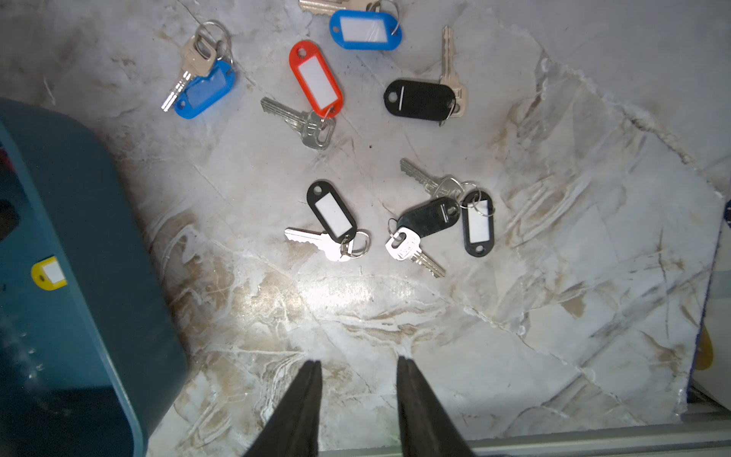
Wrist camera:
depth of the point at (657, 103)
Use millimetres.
180
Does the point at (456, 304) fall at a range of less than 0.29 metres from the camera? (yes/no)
yes
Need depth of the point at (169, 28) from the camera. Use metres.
0.169
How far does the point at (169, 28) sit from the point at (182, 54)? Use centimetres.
1.6
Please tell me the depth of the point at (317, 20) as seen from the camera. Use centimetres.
16.8
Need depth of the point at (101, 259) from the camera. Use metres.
0.151
